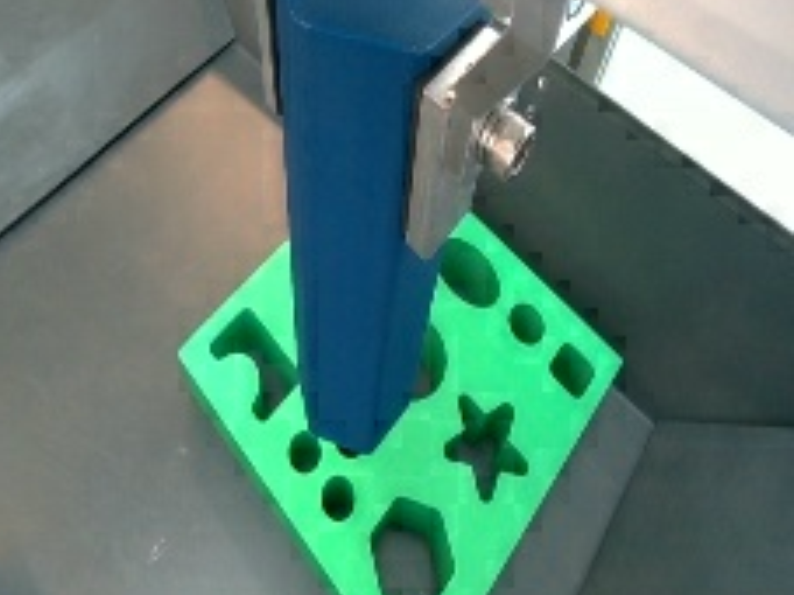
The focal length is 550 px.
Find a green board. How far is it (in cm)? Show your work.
Location: (512, 379)
Opposite edges: (293, 530), (541, 282)
Apparent span = √((541 − 293)² + (530 − 282)²) = 351 px
Real span ≈ 23.0 cm
Depth = focal length × real span ÷ apparent span = 550 × 23.0 ÷ 351 = 36.0 cm
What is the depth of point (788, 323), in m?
0.33
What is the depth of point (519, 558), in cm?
38.2
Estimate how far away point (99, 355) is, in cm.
44.1
